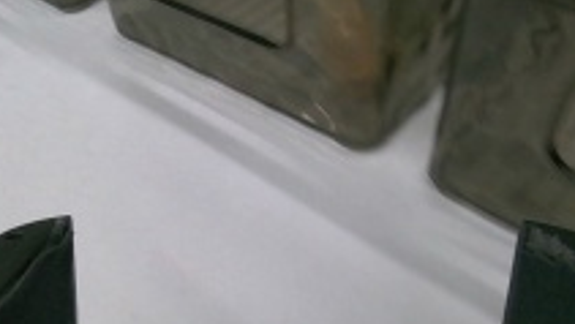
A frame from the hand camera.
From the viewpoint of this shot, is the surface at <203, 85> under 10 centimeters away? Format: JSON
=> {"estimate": false}
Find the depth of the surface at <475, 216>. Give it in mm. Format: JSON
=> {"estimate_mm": 194}
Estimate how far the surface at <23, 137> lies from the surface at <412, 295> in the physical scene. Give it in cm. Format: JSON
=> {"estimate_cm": 16.6}
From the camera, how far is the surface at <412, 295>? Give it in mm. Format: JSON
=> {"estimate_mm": 175}
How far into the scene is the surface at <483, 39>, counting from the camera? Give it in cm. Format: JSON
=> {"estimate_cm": 15.9}
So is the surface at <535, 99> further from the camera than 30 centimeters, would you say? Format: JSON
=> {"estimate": false}
